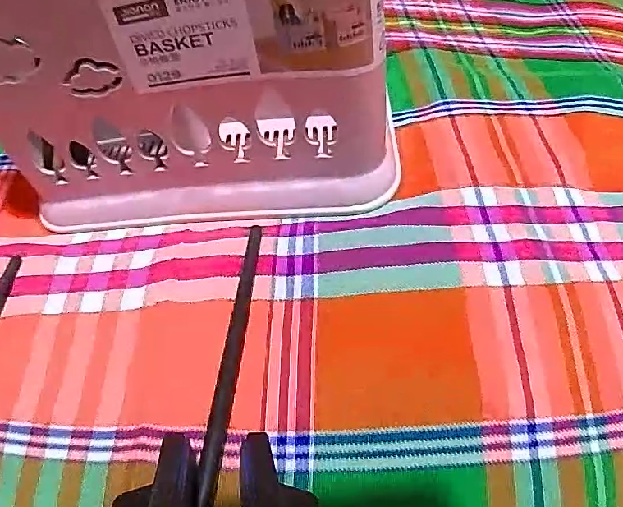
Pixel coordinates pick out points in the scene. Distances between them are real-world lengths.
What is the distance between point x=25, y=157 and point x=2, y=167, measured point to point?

~6.7 cm.

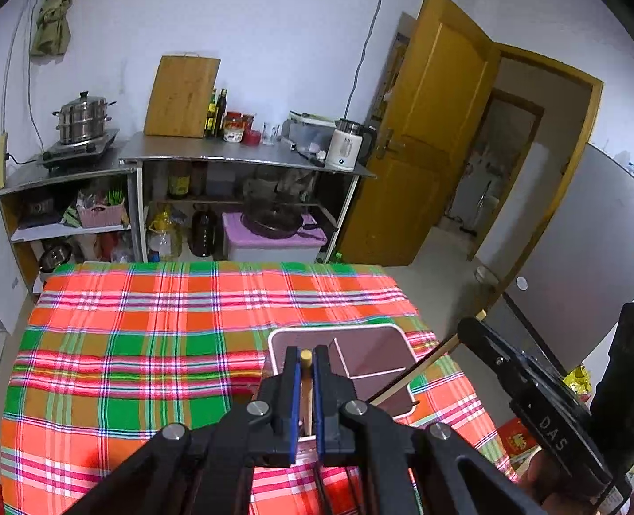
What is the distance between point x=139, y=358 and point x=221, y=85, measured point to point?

~135.6 cm.

